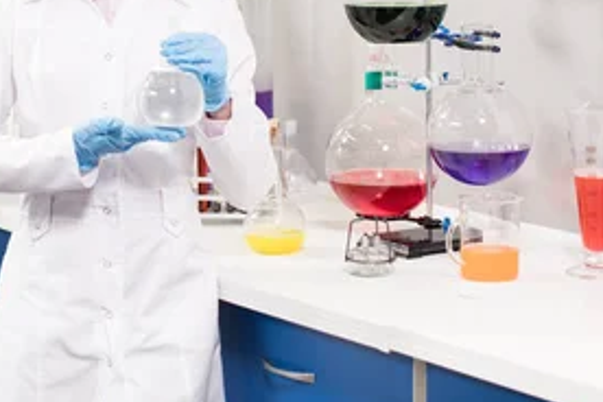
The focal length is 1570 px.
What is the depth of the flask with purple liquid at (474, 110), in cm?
252.3
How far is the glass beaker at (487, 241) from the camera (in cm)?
242.2
